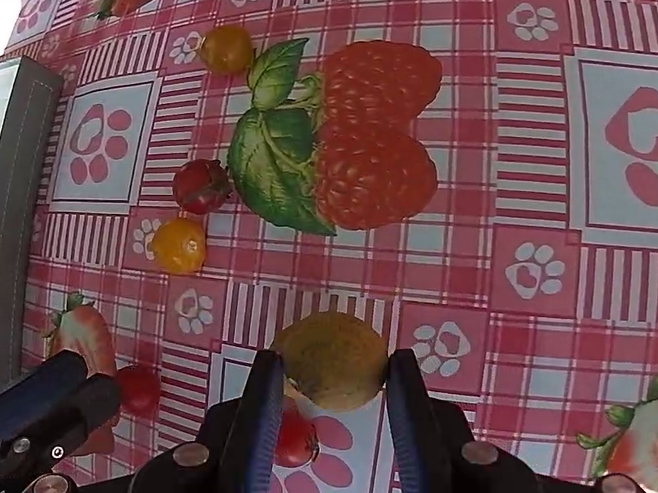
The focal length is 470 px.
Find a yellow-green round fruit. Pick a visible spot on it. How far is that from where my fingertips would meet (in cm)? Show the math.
Where the fingertips would meet: at (335, 377), depth: about 12.9 cm
Yellow-green round fruit: at (333, 358), depth: about 10.8 cm
Ahead = object depth - fingertip depth = 10.8 - 12.9 = -2.1 cm
Right of the fingertips: about -0.1 cm
Down from the fingertips: about -1.1 cm
Distance = sqrt(ahead^2 + right^2 + down^2) = sqrt((-2.1)^2 + (-0.1)^2 + (-1.1)^2) = 2.4 cm
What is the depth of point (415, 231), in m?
0.158
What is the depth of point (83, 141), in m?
0.221
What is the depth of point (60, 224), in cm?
21.9
